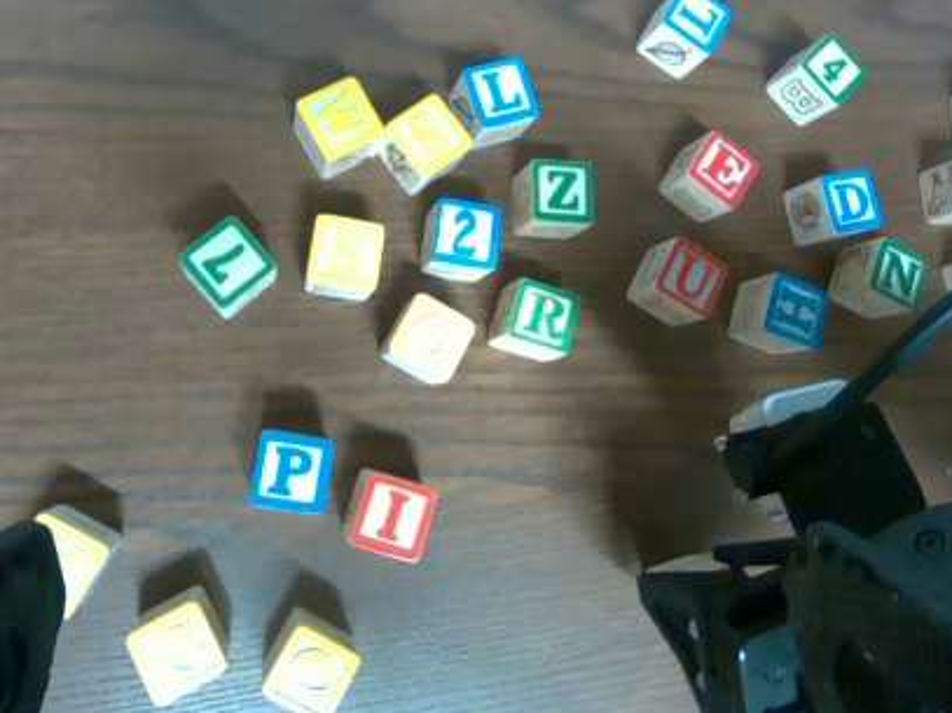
Is the gap between the gripper fingertips and the blue block @ column 295, row 454 larger than 50cm, measured in a straight line?
(a) No
(b) Yes
Answer: (a)
If the blue block @ column 295, row 454 stays put, which way does the cube @ column 555, row 181 go to reach it, right or left?
(a) right
(b) left
Answer: (b)
In the image, to move the blue block @ column 295, row 454 to the yellow block @ column 174, row 646, is the direction down or up?
(a) down
(b) up
Answer: (a)
If I jog the gripper right, will it be heading toward the yellow block @ column 174, row 646?
(a) No
(b) Yes
Answer: (a)
Does the yellow block @ column 174, row 646 need to move down or up in the image so that it reaches the cube @ column 555, row 181?
(a) up
(b) down
Answer: (a)
